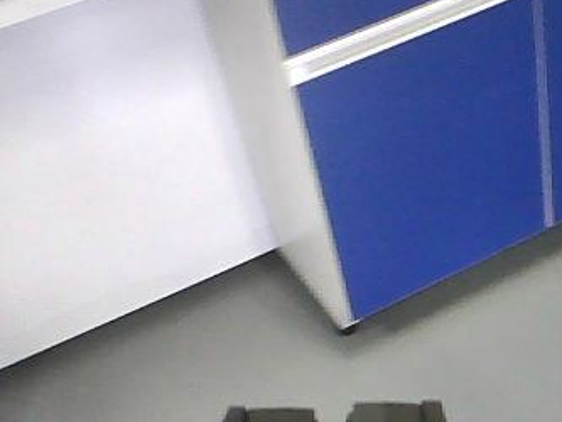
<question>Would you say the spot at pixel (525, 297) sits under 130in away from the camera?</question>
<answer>Yes.</answer>
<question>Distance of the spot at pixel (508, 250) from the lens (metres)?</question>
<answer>1.469m.</answer>
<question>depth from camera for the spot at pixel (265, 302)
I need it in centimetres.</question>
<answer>152.0cm.</answer>
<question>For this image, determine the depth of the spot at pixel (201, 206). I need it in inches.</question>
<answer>59.4in.</answer>
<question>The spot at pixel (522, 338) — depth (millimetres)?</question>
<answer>1289mm.</answer>
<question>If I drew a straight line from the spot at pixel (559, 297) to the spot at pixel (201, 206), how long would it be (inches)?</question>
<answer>25.3in.</answer>
